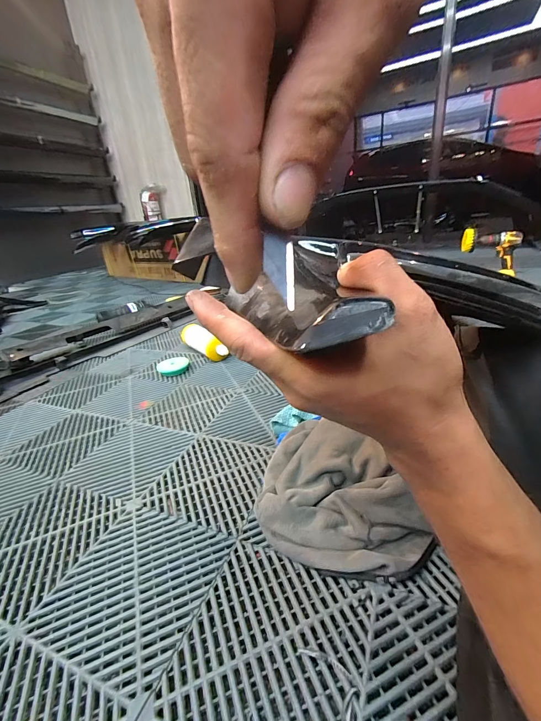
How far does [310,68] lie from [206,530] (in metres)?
0.55

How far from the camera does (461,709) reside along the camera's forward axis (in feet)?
0.89

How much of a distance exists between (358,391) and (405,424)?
3.3cm

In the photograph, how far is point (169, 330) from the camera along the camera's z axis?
138.1 centimetres

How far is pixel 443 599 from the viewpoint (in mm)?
385

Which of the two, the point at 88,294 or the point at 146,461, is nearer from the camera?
the point at 146,461

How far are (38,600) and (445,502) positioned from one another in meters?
0.53

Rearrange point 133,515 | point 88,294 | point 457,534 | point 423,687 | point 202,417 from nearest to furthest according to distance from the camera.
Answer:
point 457,534, point 423,687, point 133,515, point 202,417, point 88,294

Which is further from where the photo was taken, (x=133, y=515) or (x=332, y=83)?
(x=133, y=515)

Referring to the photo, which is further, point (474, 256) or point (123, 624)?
point (474, 256)

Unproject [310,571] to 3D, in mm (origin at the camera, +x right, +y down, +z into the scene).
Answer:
(52, 273, 428)

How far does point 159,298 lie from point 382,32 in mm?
1941

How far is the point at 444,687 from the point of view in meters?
0.32

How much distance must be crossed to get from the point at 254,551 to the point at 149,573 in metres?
0.14

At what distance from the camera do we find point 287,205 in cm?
9.9

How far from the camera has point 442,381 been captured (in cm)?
16.1

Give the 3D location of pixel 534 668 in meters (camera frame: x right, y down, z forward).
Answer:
(0.122, 0.142, 0.153)

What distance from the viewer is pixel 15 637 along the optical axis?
1.295 feet

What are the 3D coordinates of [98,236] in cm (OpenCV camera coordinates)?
(-112.0, -81.1, 215.9)

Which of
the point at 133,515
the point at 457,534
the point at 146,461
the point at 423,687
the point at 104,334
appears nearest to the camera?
the point at 457,534

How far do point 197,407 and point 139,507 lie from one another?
0.31 meters

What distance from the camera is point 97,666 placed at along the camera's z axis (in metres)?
0.36

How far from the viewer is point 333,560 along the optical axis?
421mm
